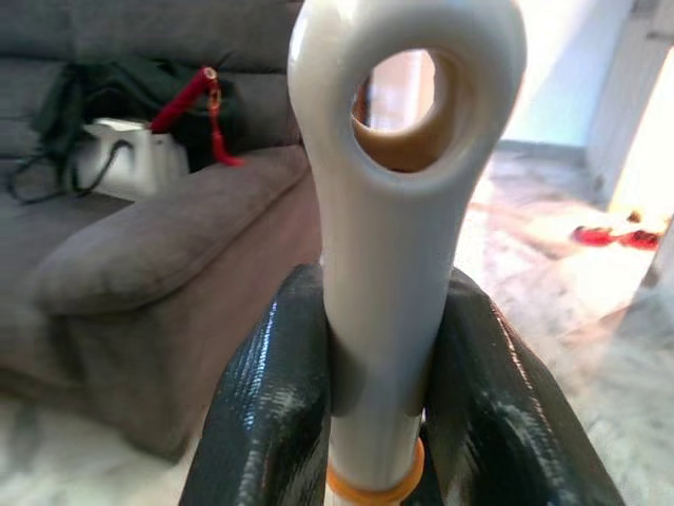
Query: Tell me the distance from the viewpoint to the spot at [84, 382].
a) 0.537 meters b) 0.341 meters c) 0.216 meters d) 0.845 meters
Result: d
Query: The spot at [173, 422] — depth?
a) 1.792 meters b) 0.839 meters
Result: b
Query: How far does the spot at [211, 134] sit from the spot at [84, 382]?
a) 0.577 meters b) 0.123 meters c) 0.267 meters
Result: a
Query: The spot at [2, 240]: how much farther than the spot at [332, 308]?
a) 0.382 meters b) 0.802 meters
Result: b
Query: Find the distance between the spot at [211, 134] and the camera.
a) 1.857 meters b) 0.504 meters c) 0.968 meters
Result: c
Query: nearer the camera? the spot at [442, 303] or the spot at [193, 227]
a) the spot at [442, 303] b) the spot at [193, 227]
Result: a
